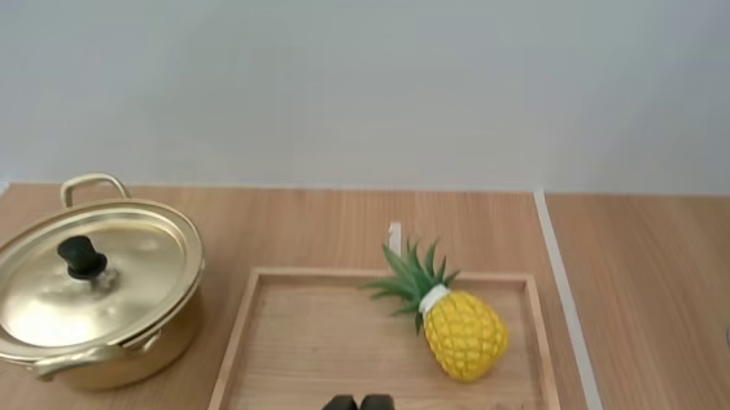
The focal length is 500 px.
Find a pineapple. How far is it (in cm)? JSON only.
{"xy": [464, 332], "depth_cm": 37.0}
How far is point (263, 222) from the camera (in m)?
0.538
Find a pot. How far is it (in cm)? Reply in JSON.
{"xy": [101, 304], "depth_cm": 36.6}
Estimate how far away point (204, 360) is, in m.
0.422
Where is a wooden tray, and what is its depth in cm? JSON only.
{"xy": [313, 340], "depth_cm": 42.7}
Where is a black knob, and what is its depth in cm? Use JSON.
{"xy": [84, 262], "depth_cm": 37.2}
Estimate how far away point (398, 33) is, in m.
0.449
